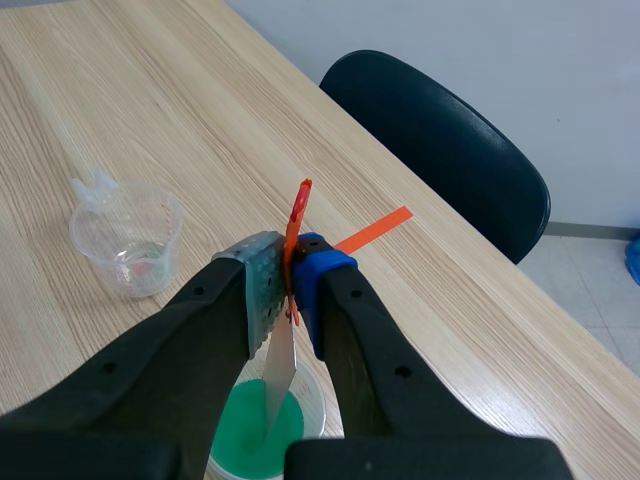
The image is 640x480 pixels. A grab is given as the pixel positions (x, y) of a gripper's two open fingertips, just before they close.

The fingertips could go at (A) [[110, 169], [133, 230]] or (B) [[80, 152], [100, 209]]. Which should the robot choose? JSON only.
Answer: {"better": "A", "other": "finger_hits_object"}

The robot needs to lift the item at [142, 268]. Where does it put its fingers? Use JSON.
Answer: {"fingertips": [[57, 235], [125, 227]]}

